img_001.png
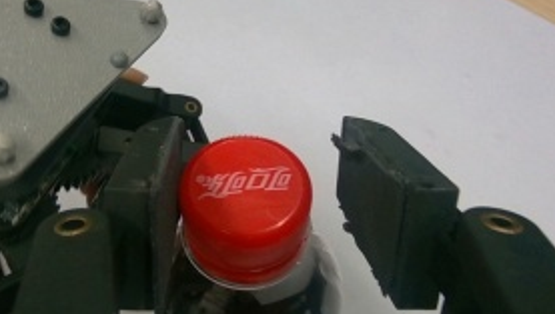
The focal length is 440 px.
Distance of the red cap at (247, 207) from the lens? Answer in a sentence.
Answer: From where the picture was taken, the red cap at (247, 207) is about 8.8cm away.
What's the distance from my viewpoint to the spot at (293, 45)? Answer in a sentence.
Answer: The range from the camera to the spot at (293, 45) is 39.5cm.
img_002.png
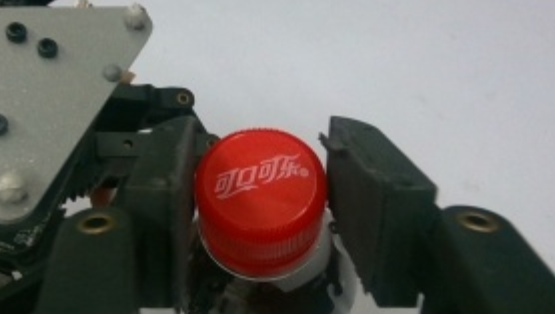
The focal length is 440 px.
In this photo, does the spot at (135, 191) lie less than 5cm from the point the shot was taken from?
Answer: No
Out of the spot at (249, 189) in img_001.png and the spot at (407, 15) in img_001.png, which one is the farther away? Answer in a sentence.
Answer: Of the spot at (249, 189) in img_001.png and the spot at (407, 15) in img_001.png, the camera is farther from the spot at (407, 15) in img_001.png.
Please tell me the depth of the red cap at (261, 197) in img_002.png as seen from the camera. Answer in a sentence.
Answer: From where the picture was taken, the red cap at (261, 197) in img_002.png is about 8.9cm away.
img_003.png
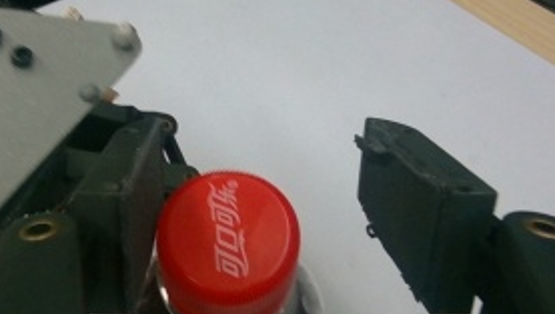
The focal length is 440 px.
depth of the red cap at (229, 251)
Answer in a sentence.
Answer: The range from the camera to the red cap at (229, 251) is 8.3cm.
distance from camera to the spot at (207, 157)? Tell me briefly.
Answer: From the lens, the spot at (207, 157) is about 32.5cm away.
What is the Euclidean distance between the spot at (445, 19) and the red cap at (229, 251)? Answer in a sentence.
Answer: The spot at (445, 19) and the red cap at (229, 251) sit about 41.6cm from each other.
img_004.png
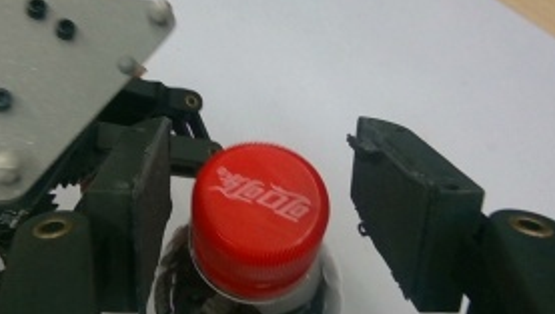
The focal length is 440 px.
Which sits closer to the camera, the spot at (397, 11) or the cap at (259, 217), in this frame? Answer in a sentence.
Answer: Of the spot at (397, 11) and the cap at (259, 217), nearest the camera position is the cap at (259, 217).
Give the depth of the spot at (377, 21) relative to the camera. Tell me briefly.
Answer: The spot at (377, 21) is at a depth of 40.5cm.
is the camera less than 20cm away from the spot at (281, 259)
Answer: Yes
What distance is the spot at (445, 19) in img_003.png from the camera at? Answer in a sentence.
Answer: The spot at (445, 19) in img_003.png is at a depth of 43.1cm.
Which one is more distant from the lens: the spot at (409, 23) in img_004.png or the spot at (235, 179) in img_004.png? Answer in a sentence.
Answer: Given the spot at (409, 23) in img_004.png and the spot at (235, 179) in img_004.png, the farther one from the lens is the spot at (409, 23) in img_004.png.
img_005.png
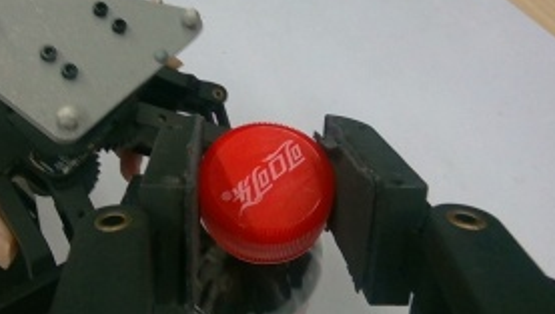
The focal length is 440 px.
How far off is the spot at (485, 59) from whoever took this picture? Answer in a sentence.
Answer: The camera sees the spot at (485, 59) at a depth of 41.2cm.
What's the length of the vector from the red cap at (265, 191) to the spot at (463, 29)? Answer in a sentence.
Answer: The distance of the red cap at (265, 191) from the spot at (463, 29) is about 40.7cm.
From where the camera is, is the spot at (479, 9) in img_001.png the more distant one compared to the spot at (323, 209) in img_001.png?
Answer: Yes
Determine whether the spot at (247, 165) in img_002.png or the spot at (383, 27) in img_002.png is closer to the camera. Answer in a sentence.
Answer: Between the spot at (247, 165) in img_002.png and the spot at (383, 27) in img_002.png, the one more in the foreground is the spot at (247, 165) in img_002.png.
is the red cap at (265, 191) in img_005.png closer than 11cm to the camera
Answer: Yes
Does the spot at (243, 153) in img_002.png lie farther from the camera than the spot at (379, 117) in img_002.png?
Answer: No
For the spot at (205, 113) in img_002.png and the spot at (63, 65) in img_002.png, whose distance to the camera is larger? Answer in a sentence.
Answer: Of the pair the spot at (205, 113) in img_002.png and the spot at (63, 65) in img_002.png, the one farther out is the spot at (205, 113) in img_002.png.
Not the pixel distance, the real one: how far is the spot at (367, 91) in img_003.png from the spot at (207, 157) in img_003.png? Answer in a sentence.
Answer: The estimated distance from the spot at (207, 157) in img_003.png to the spot at (367, 91) in img_003.png is 14.7cm.
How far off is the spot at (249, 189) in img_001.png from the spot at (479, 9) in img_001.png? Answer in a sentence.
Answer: The spot at (249, 189) in img_001.png lies at a distance from the spot at (479, 9) in img_001.png of about 41.2cm.
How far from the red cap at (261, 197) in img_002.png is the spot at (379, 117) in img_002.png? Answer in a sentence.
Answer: The spot at (379, 117) in img_002.png and the red cap at (261, 197) in img_002.png are 26.1cm apart.
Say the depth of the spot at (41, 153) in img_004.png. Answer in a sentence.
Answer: The spot at (41, 153) in img_004.png has a depth from the camera of 7.3cm.
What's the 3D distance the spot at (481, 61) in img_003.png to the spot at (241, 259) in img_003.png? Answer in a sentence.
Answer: In the real scene, the spot at (481, 61) in img_003.png and the spot at (241, 259) in img_003.png are separated by 38.4cm, point to point.
